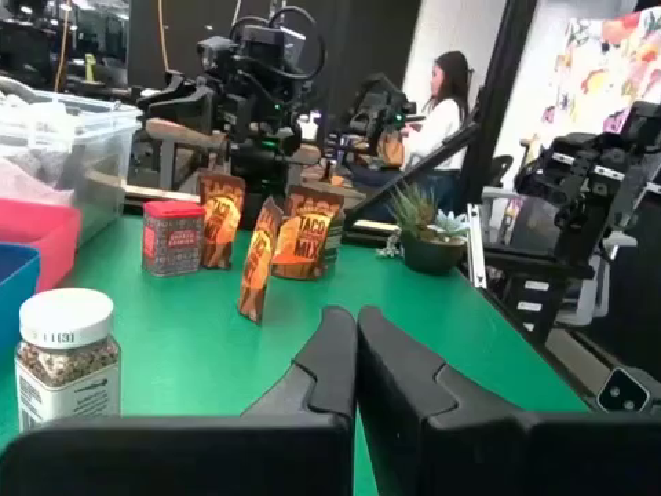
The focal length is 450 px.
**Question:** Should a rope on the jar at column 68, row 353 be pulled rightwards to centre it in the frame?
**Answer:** yes

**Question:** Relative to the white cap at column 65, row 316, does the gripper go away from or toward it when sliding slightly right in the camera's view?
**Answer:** away from

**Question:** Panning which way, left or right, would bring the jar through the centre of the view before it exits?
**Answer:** left

